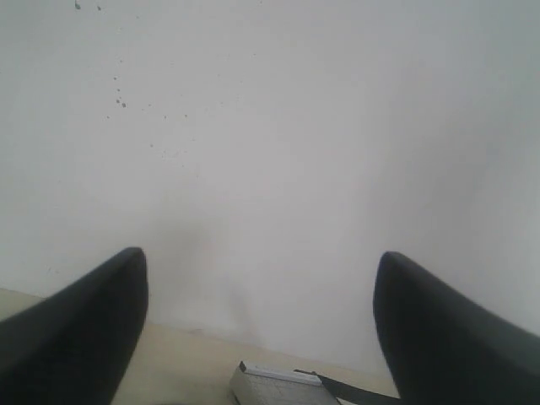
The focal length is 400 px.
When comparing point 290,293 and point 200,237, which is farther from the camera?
point 290,293

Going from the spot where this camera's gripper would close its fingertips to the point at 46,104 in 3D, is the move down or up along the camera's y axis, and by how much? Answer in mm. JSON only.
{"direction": "up", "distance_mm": 139}

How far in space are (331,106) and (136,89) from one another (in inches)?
13.66

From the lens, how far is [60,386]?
7.0cm

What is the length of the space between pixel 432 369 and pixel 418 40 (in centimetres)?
82.2

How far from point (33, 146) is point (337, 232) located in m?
0.563

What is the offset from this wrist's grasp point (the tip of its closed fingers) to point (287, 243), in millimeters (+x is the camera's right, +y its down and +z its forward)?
(46, 87, 671)

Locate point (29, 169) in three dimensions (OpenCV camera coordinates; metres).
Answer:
(-0.331, -0.021, 0.580)

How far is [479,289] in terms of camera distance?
1.078 metres

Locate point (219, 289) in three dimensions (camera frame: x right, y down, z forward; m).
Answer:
(-0.082, 0.197, 0.758)

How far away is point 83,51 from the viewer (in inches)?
22.43

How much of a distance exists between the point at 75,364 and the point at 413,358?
0.241 feet

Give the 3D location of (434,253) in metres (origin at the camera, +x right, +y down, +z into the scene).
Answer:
(0.406, 0.165, 0.972)

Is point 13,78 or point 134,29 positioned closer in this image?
point 13,78

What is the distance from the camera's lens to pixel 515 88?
940mm

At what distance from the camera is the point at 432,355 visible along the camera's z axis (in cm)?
8.8

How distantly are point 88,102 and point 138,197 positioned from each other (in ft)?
0.531

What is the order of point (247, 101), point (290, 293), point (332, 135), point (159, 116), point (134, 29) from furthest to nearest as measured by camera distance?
point (290, 293), point (332, 135), point (247, 101), point (159, 116), point (134, 29)

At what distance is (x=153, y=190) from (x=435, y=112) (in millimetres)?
600

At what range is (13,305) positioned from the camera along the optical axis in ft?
1.900

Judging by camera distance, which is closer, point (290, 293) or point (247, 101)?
point (247, 101)

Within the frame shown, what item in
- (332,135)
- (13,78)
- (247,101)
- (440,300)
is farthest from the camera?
(332,135)

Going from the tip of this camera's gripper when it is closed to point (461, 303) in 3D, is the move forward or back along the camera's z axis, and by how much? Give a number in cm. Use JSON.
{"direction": "back", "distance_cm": 3.3}

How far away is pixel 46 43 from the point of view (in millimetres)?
550

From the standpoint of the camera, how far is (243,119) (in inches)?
27.21

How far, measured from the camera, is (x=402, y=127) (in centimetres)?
83.6

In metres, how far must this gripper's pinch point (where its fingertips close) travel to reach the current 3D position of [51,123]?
0.556
